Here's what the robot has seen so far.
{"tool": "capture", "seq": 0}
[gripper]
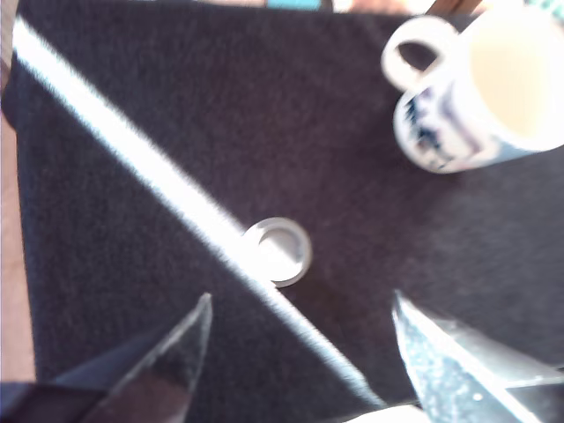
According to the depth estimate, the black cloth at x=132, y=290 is 0.226 m from the camera.
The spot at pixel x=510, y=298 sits 0.287 m from the camera.
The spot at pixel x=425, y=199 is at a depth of 0.281 m.
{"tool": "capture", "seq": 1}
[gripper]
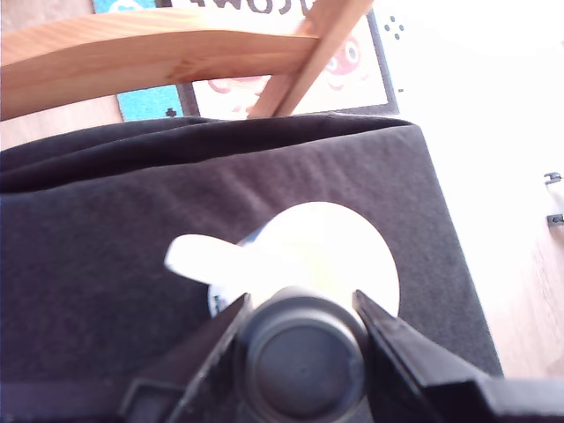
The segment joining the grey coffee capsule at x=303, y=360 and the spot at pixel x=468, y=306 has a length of 0.269 m.
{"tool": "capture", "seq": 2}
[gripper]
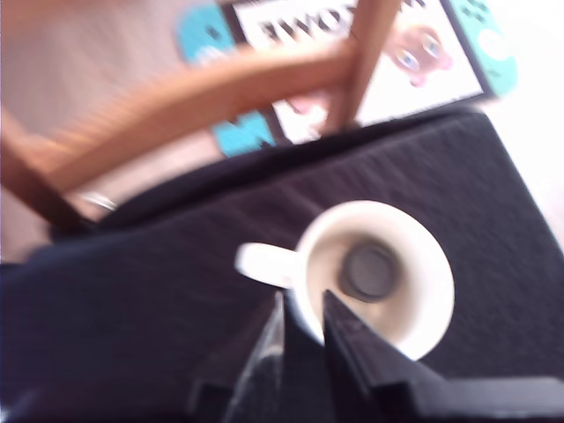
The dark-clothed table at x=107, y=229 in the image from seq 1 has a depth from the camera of 0.221 m.
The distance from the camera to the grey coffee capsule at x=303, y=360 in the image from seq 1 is 0.092 m.
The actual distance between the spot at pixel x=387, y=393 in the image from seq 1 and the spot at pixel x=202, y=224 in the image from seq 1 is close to 0.171 m.
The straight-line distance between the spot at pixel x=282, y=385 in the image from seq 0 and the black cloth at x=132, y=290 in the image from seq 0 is 0.105 m.
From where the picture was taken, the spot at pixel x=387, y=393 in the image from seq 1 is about 0.094 m away.
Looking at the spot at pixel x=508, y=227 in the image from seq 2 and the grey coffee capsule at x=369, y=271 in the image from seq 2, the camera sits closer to the grey coffee capsule at x=369, y=271 in the image from seq 2.
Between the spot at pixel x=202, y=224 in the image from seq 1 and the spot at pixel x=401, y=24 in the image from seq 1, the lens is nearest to the spot at pixel x=202, y=224 in the image from seq 1.
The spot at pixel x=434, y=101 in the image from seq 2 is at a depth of 1.042 m.
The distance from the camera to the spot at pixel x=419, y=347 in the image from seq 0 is 0.109 m.
